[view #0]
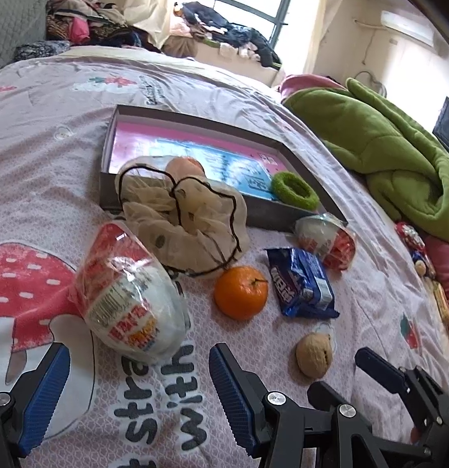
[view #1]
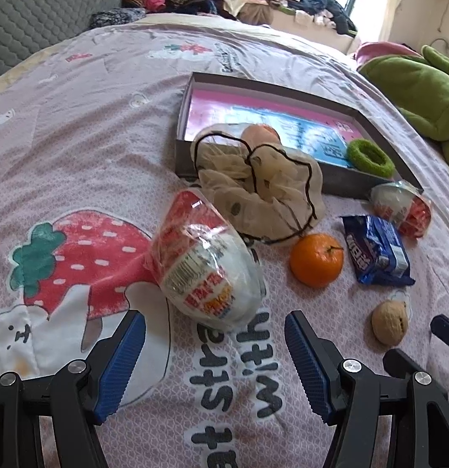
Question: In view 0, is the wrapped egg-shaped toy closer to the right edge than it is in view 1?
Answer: No

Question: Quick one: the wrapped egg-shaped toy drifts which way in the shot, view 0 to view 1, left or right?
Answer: Right

